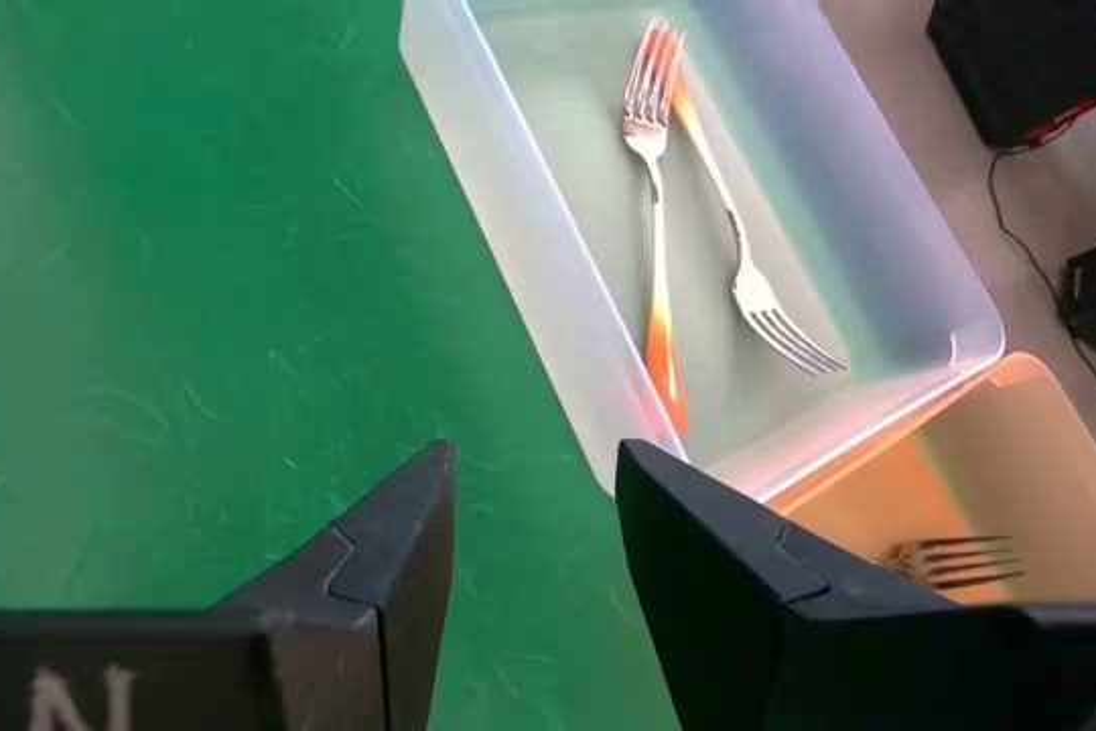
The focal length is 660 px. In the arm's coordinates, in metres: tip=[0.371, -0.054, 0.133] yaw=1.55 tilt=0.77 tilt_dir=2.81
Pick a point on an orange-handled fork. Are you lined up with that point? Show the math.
Orange-handled fork: at (652, 78)
Spot straight below the gripper: (405, 550)
Error right in the image ≈ 0.116 m
Error up in the image ≈ 0.240 m
Image right, in the arm's axes = (cos(yaw), sin(yaw)) = (cos(1.55), sin(1.55)) = (0.021, 1.000)
Image up, in the arm's axes = (-sin(yaw), cos(yaw)) = (-1.000, 0.021)
Move = error right × image right + error up × image up = 0.116 × (0.021, 1.000) + 0.240 × (-1.000, 0.021) = (-0.238, 0.121) m
New position = tip + move = (0.371, -0.054) + (-0.238, 0.121) = (0.133, 0.067) m
Distance to move = √((-0.238)² + 0.121²) = 0.267 m
Lined up (within 0.02 m)? 0.267 ≥ 0.02, so no
